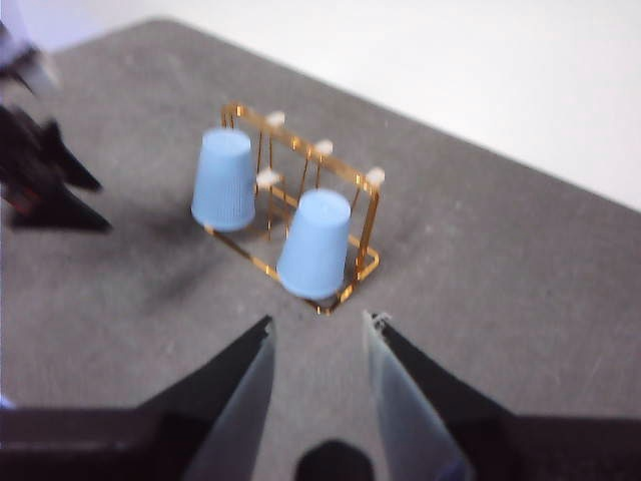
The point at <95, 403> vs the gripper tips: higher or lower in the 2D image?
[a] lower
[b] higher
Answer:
a
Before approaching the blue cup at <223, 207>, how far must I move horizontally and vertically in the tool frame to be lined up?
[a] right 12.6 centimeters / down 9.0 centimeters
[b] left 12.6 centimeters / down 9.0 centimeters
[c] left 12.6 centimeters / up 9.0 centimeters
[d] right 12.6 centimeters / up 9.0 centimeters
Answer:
b
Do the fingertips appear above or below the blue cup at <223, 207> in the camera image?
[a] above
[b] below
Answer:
b
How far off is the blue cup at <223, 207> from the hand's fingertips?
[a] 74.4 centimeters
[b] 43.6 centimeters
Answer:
b
